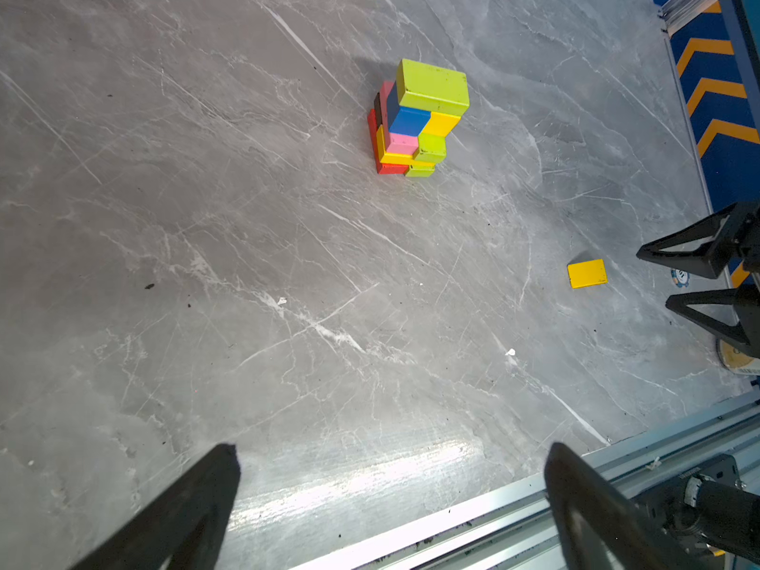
Q: How do I reposition the tool tip sideways and up or down so it's aimed at the lime-green bar at pixel <430, 88> in centimeters? Return JSON. Use signs: + is right and down.
A: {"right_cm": 4, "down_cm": -10}
Q: how far is the hand from the yellow block at pixel <585, 274> at the finger tips
Measure in centimeters. Return JSON.
A: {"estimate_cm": 39}
Q: How far ahead of the fingertips, in the direction they point, is the lime-green bar at pixel <430, 88> in centimeters? Return JSON.
A: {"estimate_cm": 24}
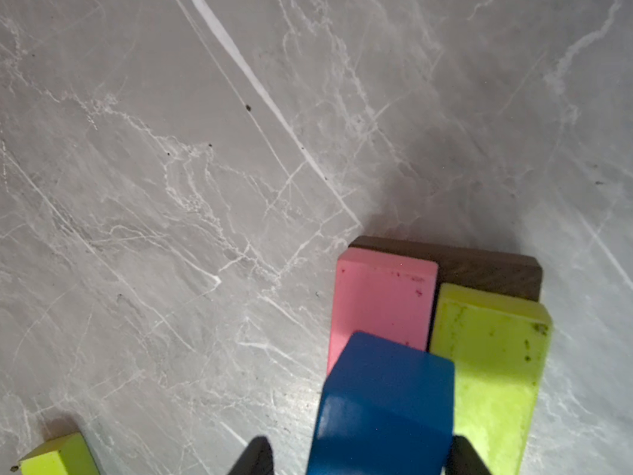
Q: How do I reposition the tool tip sideways and up or down so it's aimed at the yellow wooden cube at pixel <58, 469> in centimeters? Return JSON. Positive means right and down.
A: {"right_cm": -15, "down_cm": 11}
Q: How far ahead of the fingertips, in the direction they point, is the yellow wooden cube at pixel <58, 469> in centimeters? Return JSON.
A: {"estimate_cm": 7}
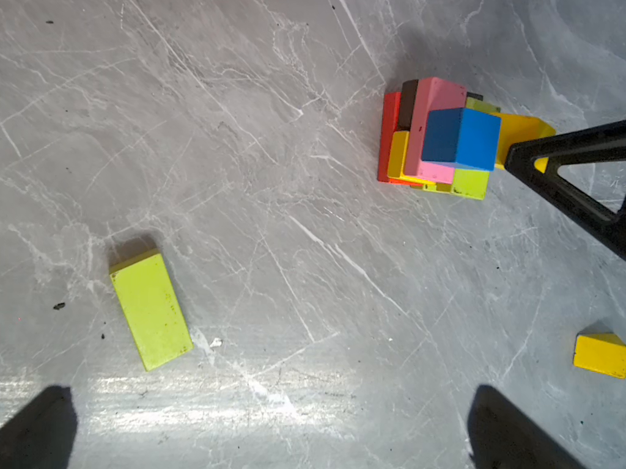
Q: How do I reposition the tool tip sideways and up or down so it's aimed at the blue cube at pixel <459, 130> in centimeters? Return JSON. Use signs: + is right and down.
A: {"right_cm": 11, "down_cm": -1}
Q: How far ahead of the fingertips, in the direction they point, is the yellow cube at pixel <601, 352> in centimeters? Return JSON.
A: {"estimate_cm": 21}
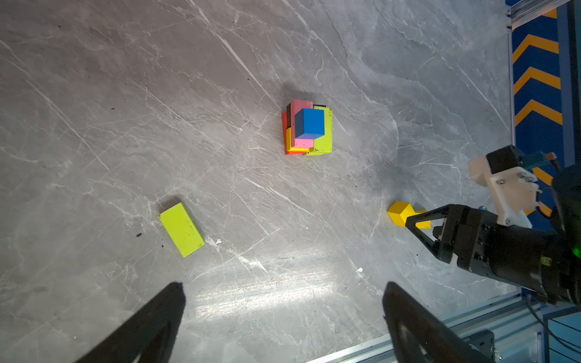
Q: How do I reposition the tool tip sideways and up or down so it's aimed at the blue cube at pixel <309, 117> in centimeters? Return JSON. Positive means right and down.
A: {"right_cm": 4, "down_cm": -4}
Q: How far ahead of the fingertips, in the direction they point, is the blue cube at pixel <309, 117> in centimeters? Return JSON.
A: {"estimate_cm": 19}
